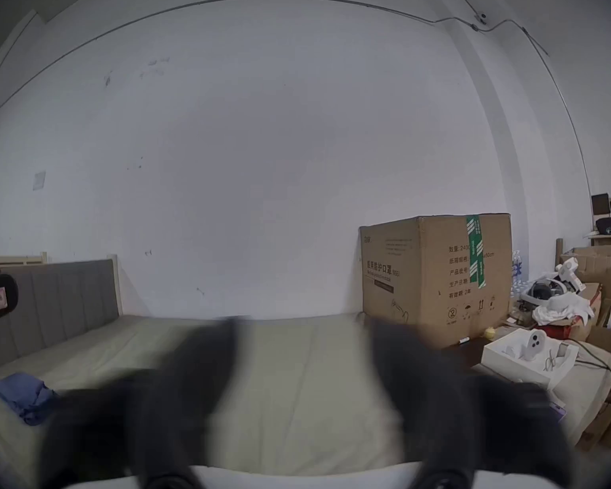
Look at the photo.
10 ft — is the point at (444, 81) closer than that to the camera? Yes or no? yes
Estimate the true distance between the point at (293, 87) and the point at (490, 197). Estimated: 5.7 ft.
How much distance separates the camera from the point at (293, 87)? That's 4.0 ft.
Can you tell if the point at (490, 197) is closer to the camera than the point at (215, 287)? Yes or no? no
